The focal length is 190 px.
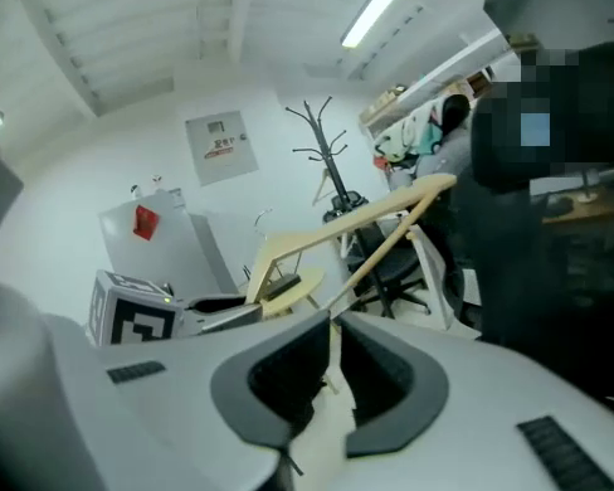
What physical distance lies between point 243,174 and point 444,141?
143.7 centimetres

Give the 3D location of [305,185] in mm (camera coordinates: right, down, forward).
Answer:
(-25, -537, 1662)

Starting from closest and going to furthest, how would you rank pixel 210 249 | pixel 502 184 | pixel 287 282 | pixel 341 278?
pixel 502 184, pixel 287 282, pixel 210 249, pixel 341 278

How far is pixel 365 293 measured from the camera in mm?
1886

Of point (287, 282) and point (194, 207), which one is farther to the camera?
point (194, 207)

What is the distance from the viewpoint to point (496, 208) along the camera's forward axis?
0.768 feet

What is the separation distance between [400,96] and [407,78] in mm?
1167

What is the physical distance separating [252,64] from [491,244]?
2338mm

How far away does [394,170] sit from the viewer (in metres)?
0.54

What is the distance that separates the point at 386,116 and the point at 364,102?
594 mm

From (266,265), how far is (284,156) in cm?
153.9

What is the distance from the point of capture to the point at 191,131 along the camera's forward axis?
4.208 ft

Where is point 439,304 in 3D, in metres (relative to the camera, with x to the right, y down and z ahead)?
(0.832, 0.409, 1.045)

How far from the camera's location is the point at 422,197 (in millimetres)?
165

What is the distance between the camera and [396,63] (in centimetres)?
162.5

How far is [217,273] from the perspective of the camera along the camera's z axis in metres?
1.59

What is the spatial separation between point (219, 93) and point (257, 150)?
666 millimetres

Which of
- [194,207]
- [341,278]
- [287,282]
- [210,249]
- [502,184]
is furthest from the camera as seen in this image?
[341,278]

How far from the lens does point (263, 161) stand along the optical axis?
1.51m

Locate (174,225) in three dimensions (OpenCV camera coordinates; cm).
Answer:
(-76.7, -8.8, 100.7)

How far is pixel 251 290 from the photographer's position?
0.28m

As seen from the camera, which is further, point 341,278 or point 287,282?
point 341,278

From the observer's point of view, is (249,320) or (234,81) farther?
(234,81)
